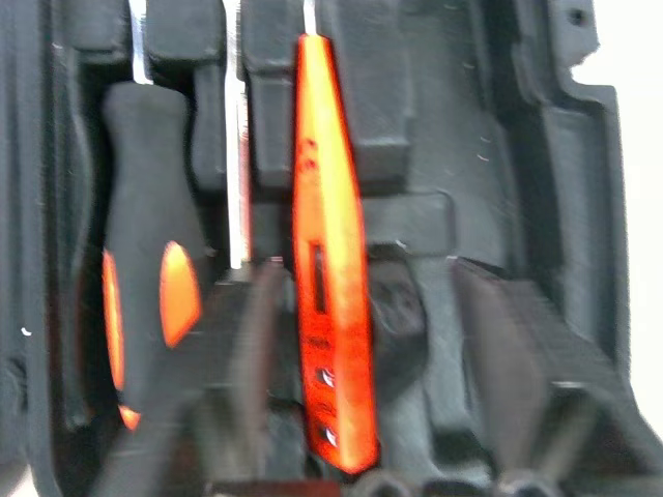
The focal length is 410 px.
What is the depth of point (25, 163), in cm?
8.8
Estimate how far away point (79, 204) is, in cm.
9.4
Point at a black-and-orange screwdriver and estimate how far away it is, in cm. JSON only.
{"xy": [151, 259], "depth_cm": 9.2}
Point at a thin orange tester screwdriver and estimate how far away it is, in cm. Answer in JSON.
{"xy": [323, 259], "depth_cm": 9.9}
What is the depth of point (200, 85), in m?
0.10
